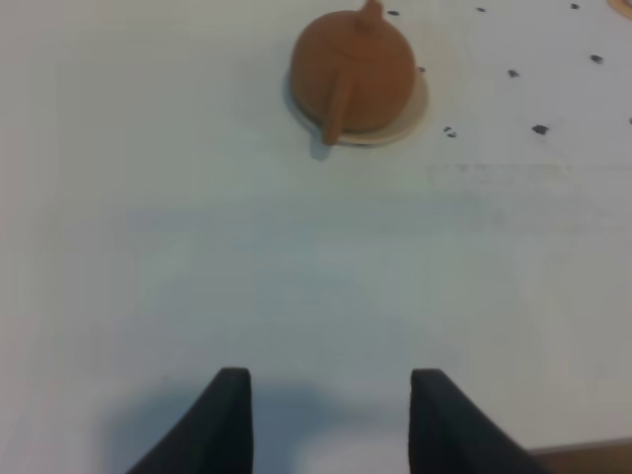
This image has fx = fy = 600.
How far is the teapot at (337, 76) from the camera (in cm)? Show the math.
True size ≈ 9.0 cm
Endpoints: (291, 92), (412, 52)
Size in pixels = √((412 − 291)² + (92 − 52)²) = 127 px
Depth = focal length × true size ÷ size in pixels = 600 × 9.0 ÷ 127 = 42.5 cm
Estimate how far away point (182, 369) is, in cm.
33.3
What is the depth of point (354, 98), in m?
0.401
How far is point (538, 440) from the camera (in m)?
0.323
